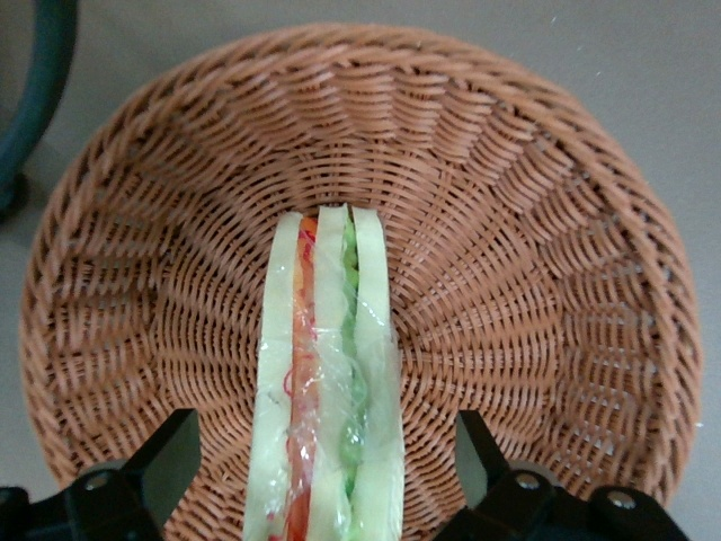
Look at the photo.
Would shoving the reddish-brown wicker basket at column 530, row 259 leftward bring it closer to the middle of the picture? yes
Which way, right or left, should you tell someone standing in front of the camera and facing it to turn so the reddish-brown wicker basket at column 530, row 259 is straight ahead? left
